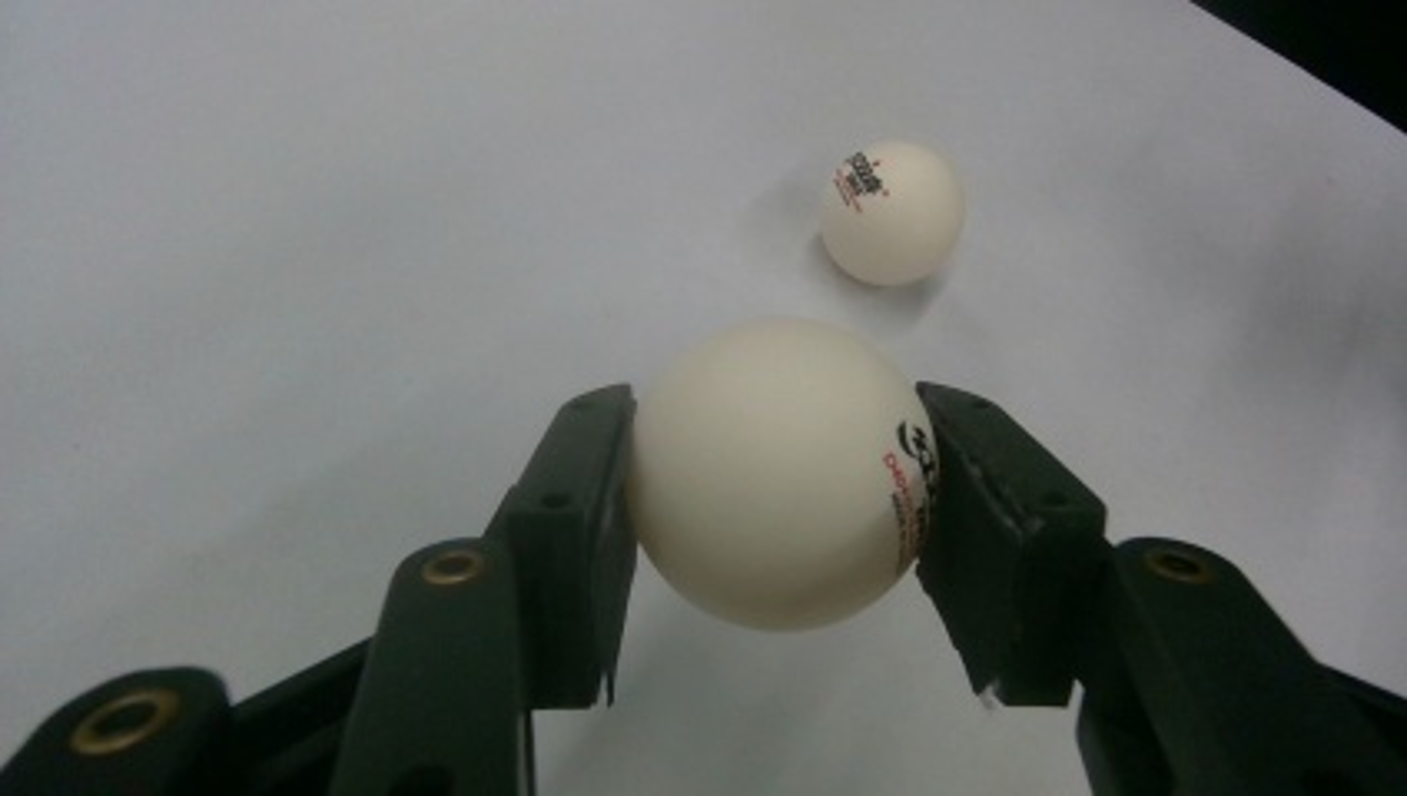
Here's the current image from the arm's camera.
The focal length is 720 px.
(1) How far is the ping-pong ball seen at <890, 207> from me, looking through this camera?
Solution: 18.7 centimetres
(2) What does the ping-pong ball seen at <890, 207> measure across?
Solution: 3.7 centimetres
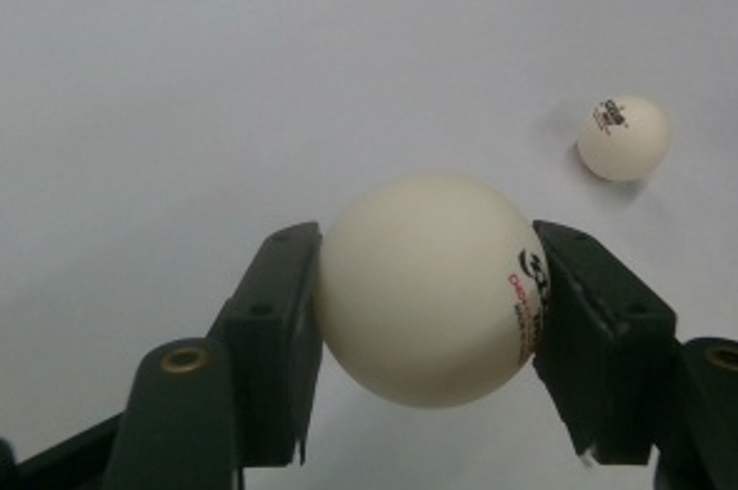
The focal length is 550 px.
(3) How far is the ping-pong ball seen at <624, 136> from me, looking through this camera?
Solution: 23.8 centimetres
